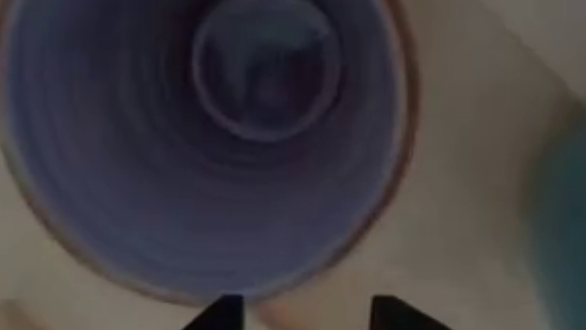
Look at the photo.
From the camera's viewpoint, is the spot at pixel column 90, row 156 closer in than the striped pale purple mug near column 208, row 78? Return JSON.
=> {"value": true}
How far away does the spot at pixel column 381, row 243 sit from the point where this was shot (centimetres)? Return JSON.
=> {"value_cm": 23.0}
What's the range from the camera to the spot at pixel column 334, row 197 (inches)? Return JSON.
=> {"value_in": 5.3}
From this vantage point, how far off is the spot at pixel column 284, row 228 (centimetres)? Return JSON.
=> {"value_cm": 13.8}
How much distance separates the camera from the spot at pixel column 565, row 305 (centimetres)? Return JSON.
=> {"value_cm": 22.7}
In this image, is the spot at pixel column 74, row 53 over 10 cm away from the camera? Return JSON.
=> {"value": true}
